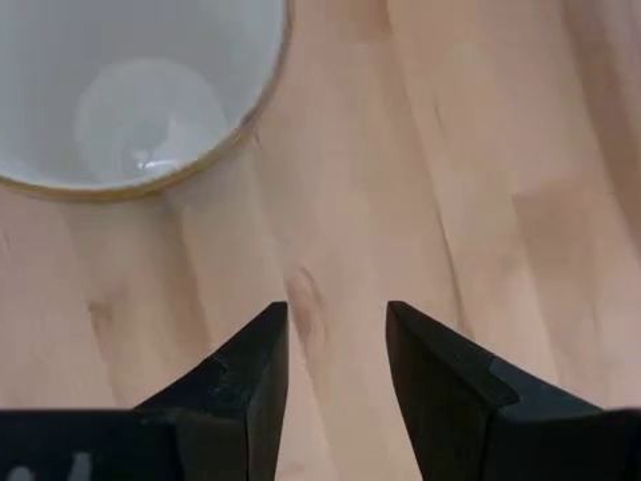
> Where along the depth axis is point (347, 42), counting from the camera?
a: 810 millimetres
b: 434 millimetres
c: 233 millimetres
c
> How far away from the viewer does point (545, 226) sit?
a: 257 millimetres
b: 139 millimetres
a
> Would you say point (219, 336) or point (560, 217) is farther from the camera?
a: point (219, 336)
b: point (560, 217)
b
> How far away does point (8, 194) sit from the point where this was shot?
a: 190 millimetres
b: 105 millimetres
a
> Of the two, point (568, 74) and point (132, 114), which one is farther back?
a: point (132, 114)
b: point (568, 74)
b
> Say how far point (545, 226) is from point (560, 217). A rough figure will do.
12 millimetres
